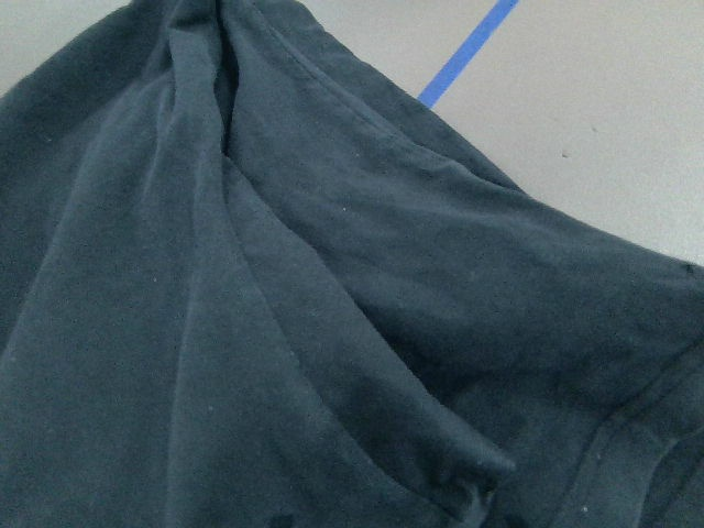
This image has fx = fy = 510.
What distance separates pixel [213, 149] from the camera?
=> 0.204 meters or so.
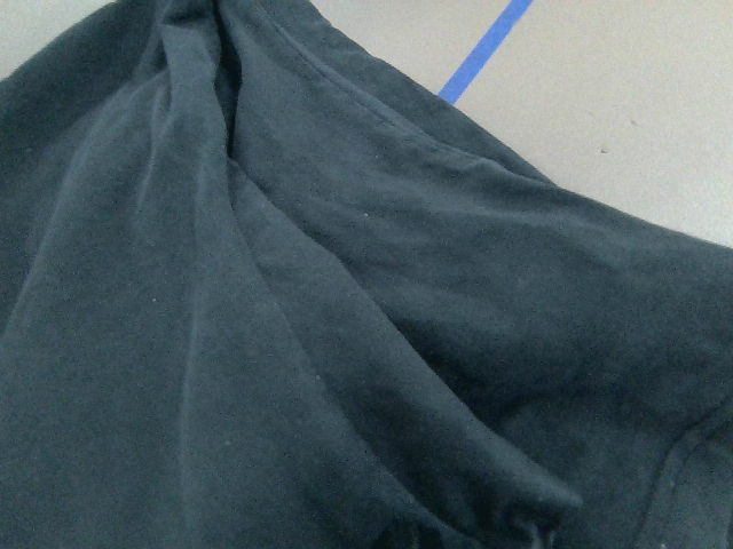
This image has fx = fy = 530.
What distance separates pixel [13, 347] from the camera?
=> 0.166 meters or so.
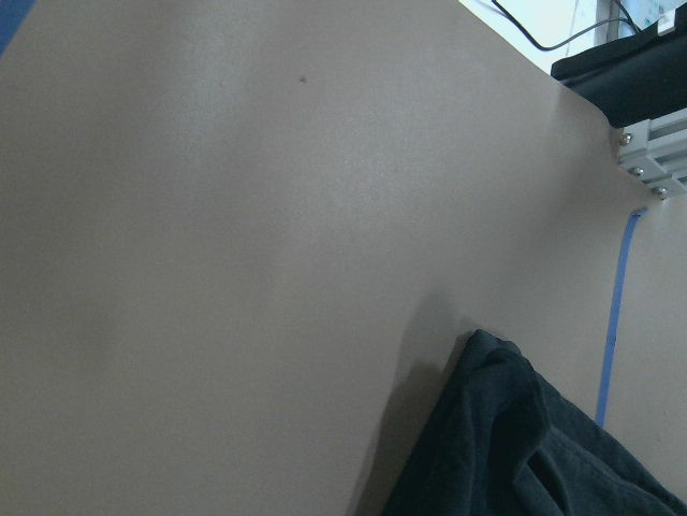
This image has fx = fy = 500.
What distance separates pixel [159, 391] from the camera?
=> 0.211 meters or so.
